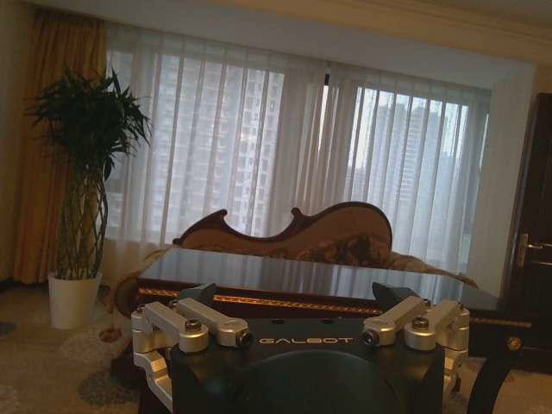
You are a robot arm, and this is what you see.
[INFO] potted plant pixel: (84, 172)
